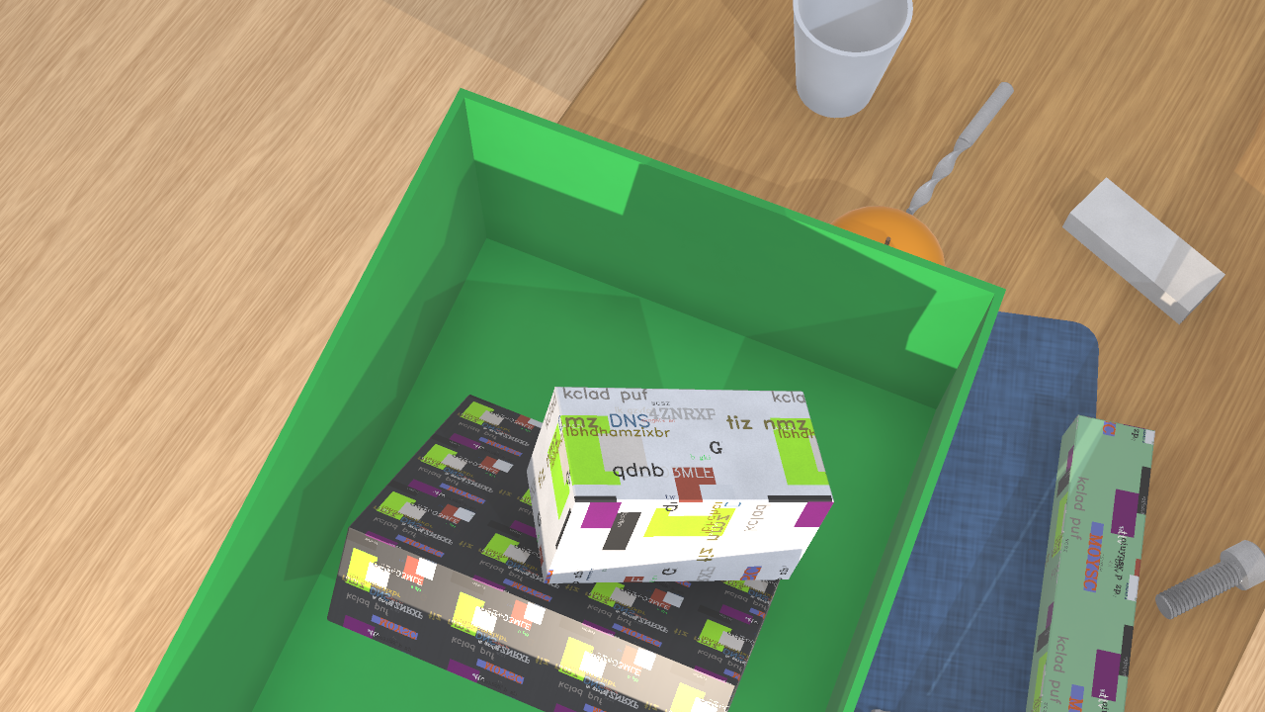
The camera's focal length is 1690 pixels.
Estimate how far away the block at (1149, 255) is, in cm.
100.3
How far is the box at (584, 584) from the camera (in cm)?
83.3
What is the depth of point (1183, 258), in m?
1.02
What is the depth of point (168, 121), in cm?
202.3
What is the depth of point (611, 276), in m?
1.02
